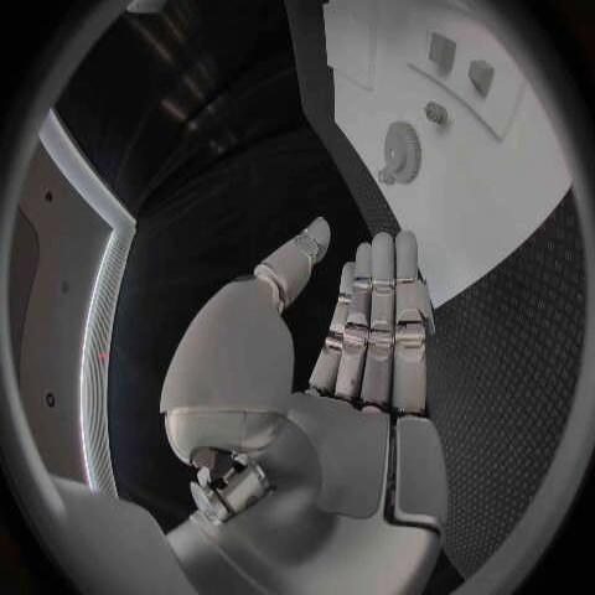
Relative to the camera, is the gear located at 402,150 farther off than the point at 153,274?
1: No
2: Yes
1
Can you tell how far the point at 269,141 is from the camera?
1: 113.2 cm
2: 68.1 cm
1
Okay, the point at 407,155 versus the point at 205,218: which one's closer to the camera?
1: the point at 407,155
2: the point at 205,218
1
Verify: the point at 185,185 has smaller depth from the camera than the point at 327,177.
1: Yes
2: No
2
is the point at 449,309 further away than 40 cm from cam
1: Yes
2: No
2
